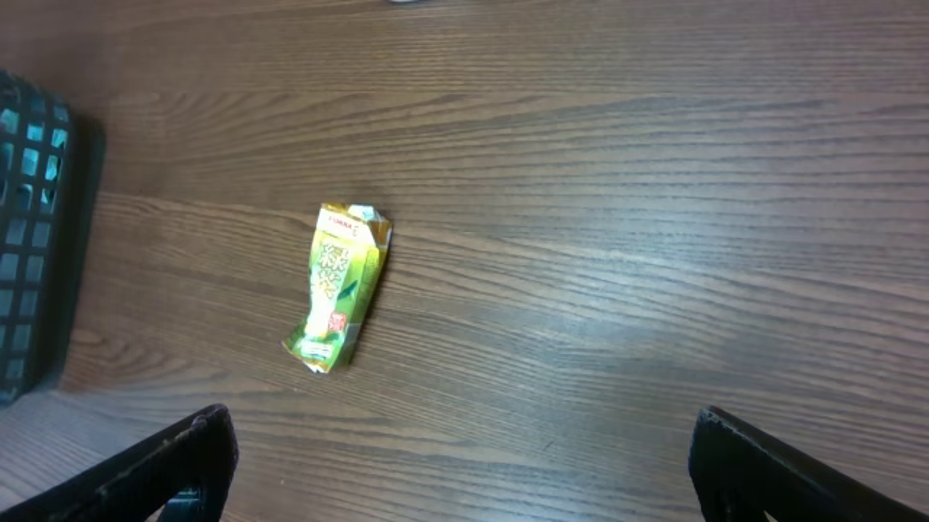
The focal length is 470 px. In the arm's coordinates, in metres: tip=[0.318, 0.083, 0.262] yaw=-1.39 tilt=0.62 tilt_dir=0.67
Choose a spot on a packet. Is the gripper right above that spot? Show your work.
Packet: at (353, 229)
Spot straight below the gripper: (576, 345)
Offset right in the picture ≈ -0.174 m
Offset up in the picture ≈ 0.089 m
Picture right, in the arm's axes = (cos(yaw), sin(yaw)) = (cos(-1.39), sin(-1.39)) = (0.180, -0.984)
Picture up, in the arm's axes = (-sin(yaw), cos(yaw)) = (0.984, 0.180)
Move = offset right × picture right + offset up × picture up = -0.174 × (0.180, -0.984) + 0.089 × (0.984, 0.180) = (0.056, 0.187) m
New position = tip + move = (0.318, 0.083) + (0.056, 0.187) = (0.374, 0.270) m
Distance to move = √(0.056² + 0.187²) = 0.195 m
Lined up (within 0.02 m)? 0.195 ≥ 0.02, so no
